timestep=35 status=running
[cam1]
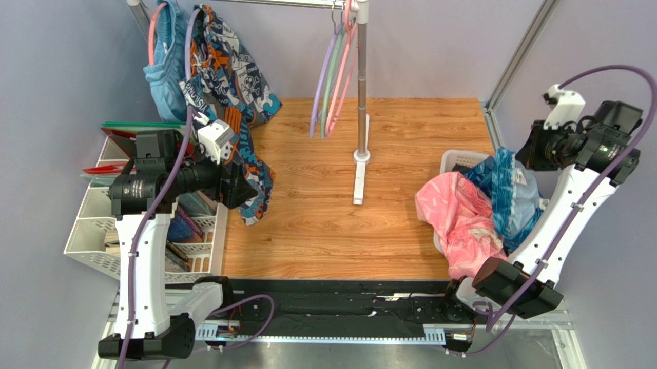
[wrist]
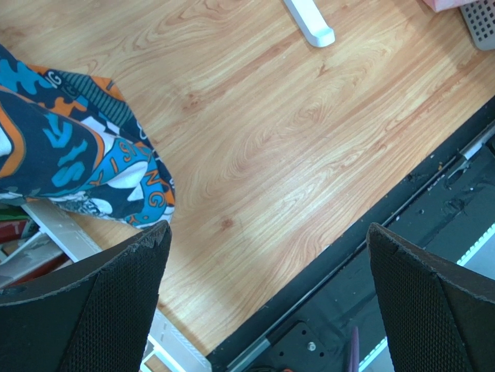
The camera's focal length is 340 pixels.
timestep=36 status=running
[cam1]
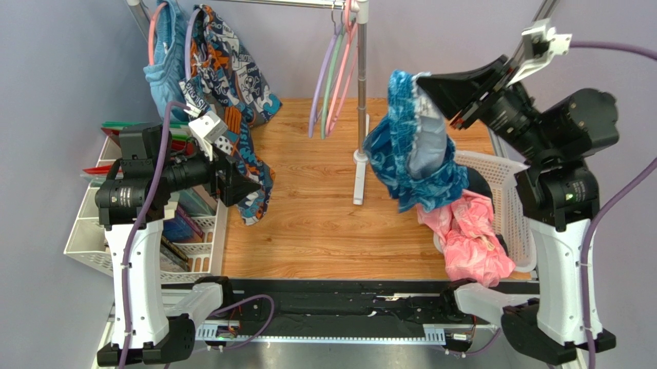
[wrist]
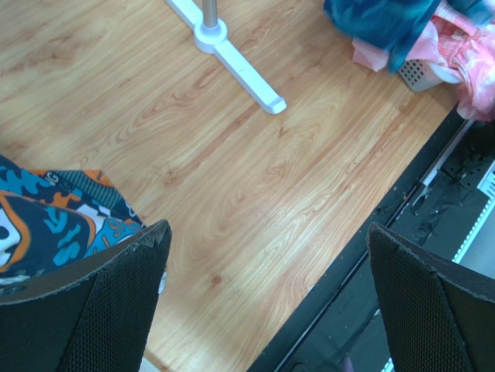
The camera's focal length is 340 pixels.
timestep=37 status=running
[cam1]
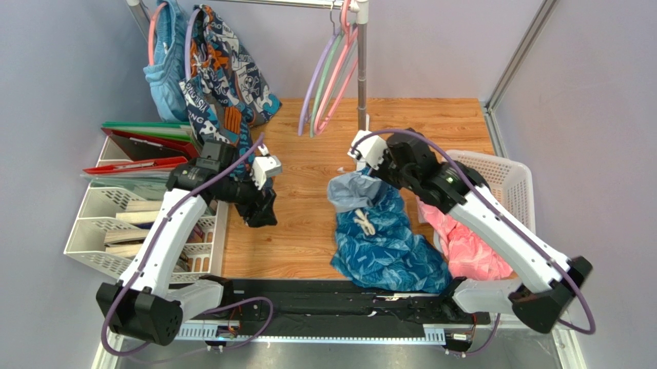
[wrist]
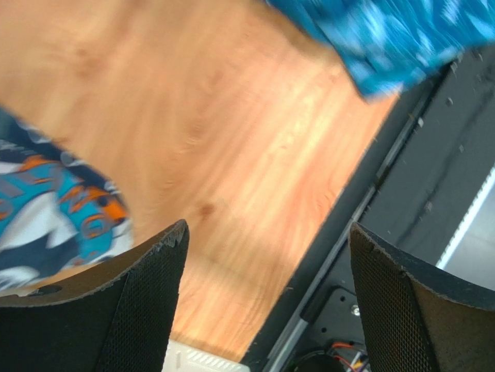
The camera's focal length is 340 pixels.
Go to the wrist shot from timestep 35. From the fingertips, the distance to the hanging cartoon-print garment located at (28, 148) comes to 163 mm.
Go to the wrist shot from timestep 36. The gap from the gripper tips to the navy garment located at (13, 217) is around 219 mm.
